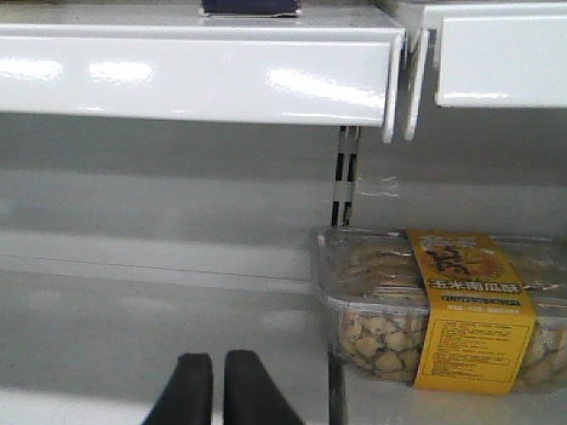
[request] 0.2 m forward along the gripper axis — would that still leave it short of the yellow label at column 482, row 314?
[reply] yes
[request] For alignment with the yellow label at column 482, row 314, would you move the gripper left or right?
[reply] Right, no doubt.
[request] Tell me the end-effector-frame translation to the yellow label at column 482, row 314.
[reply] You'd move 0.199 m to the right, 0.132 m down and 0.284 m forward.
